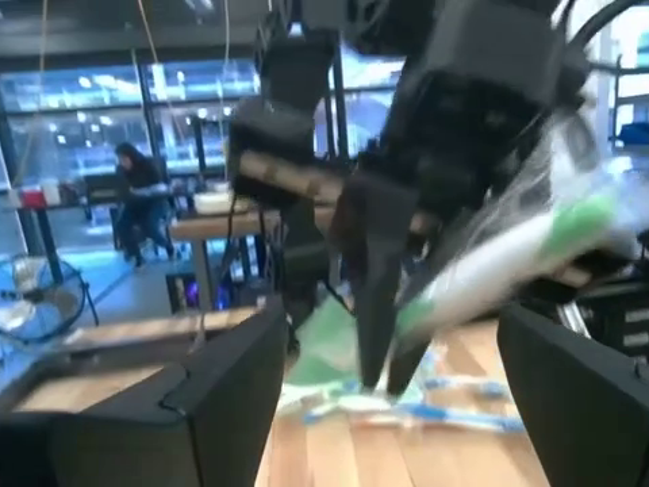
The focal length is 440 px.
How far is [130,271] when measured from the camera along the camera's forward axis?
13.148 feet

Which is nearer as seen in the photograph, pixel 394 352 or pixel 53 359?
pixel 394 352

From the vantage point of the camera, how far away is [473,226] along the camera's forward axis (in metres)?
0.171

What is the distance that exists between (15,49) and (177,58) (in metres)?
1.365

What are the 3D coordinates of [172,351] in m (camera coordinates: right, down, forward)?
(-0.219, 0.156, 0.652)

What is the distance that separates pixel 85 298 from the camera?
327.7 centimetres

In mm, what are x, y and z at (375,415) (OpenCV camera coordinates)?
(55, 183, 460)

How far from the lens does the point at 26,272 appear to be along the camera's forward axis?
122.92 inches

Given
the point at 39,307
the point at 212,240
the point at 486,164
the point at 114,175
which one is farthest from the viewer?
the point at 114,175

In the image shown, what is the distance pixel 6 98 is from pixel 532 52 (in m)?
5.028

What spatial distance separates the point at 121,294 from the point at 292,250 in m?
3.435

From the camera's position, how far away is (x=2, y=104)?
4.104 metres

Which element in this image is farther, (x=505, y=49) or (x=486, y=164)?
(x=486, y=164)

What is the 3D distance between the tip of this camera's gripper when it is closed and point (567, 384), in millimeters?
42

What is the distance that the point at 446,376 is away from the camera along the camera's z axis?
1.678 ft

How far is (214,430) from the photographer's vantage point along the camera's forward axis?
64mm

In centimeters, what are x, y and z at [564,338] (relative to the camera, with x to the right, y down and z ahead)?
(4.7, 1.8, 8.1)

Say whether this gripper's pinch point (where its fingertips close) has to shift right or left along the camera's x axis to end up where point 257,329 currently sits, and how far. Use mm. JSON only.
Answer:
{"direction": "left", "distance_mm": 33}

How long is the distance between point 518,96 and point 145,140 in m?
4.459

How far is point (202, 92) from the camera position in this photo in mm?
4107

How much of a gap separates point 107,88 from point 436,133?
4572mm

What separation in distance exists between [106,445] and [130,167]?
13.748 feet

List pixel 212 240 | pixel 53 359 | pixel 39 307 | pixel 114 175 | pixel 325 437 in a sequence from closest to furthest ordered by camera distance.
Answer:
pixel 325 437 → pixel 53 359 → pixel 212 240 → pixel 39 307 → pixel 114 175

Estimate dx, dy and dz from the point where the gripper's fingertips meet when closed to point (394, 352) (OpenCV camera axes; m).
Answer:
(0.007, 0.021, 0.054)

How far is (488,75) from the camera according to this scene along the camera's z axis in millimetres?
149

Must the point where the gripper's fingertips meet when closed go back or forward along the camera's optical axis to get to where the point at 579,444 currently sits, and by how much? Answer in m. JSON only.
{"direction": "back", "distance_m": 0.037}

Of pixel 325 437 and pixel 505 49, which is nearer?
pixel 505 49
